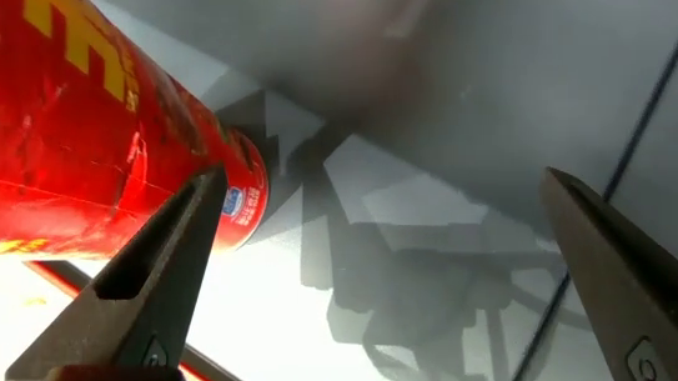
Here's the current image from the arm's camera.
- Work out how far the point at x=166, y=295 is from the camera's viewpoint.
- about 8.4 cm
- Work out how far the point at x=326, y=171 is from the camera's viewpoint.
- about 20.8 cm
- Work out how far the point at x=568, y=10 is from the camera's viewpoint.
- about 21.4 cm
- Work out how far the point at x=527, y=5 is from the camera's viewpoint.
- about 21.7 cm
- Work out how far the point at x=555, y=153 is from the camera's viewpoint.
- about 19.8 cm
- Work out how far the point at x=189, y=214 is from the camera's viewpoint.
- about 9.6 cm
